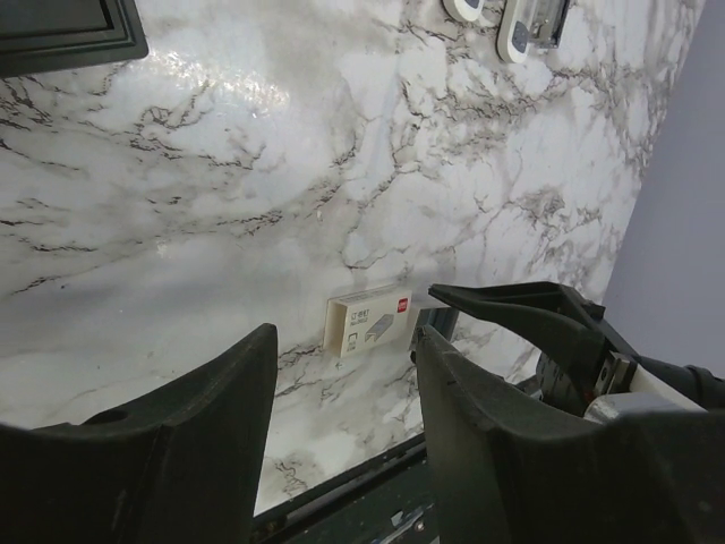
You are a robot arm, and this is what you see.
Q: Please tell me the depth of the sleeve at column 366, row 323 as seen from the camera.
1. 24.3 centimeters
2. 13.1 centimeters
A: 1
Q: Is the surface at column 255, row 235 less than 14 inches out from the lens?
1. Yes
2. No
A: 1
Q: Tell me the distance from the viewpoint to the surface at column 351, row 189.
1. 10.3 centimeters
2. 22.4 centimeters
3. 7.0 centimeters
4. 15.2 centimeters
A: 2
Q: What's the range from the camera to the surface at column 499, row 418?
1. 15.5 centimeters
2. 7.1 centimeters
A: 2
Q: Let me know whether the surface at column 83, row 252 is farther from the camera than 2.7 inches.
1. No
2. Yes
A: 2
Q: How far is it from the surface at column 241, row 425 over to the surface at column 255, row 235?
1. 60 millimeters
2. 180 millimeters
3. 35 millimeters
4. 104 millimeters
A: 4
